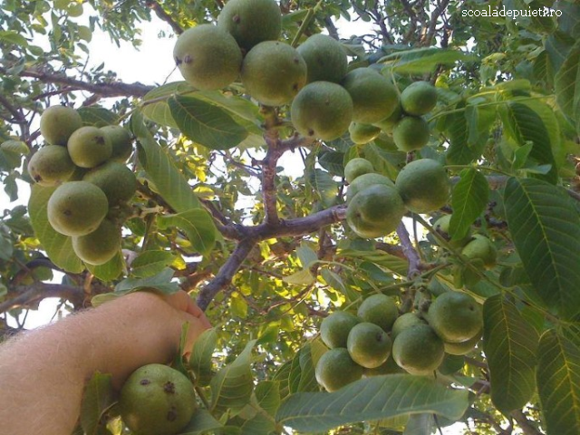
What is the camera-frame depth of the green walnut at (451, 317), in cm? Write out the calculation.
Edges: (426, 317), (482, 318)
Actual span across the view ≈ 4.3 cm
Span in the image = √((482 − 426)² + (318 − 317)²) = 56 px
Focal length ≈ 580 px
Depth = focal length × actual span ÷ span in the image = 580 × 4.3 ÷ 56 = 44.5 cm
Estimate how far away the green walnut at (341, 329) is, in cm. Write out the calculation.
Edges: (349, 312), (329, 348)
Actual span across the view ≈ 3.4 cm
Span in the image = √((349 − 329)² + (348 − 312)²) = 41 px
Depth = focal length × actual span ÷ span in the image = 580 × 3.4 ÷ 41 = 48.1 cm
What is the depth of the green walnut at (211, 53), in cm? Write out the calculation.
Edges: (173, 56), (242, 56)
Actual span across the view ≈ 5.1 cm
Span in the image = 242 − 173 = 69 px
Depth = focal length × actual span ÷ span in the image = 580 × 5.1 ÷ 69 = 42.9 cm
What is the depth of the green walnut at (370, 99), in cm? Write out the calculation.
Edges: (370, 67), (370, 124)
Actual span across the view ≈ 4.5 cm
Span in the image = 124 − 67 = 57 px
Depth = focal length × actual span ÷ span in the image = 580 × 4.5 ÷ 57 = 45.8 cm
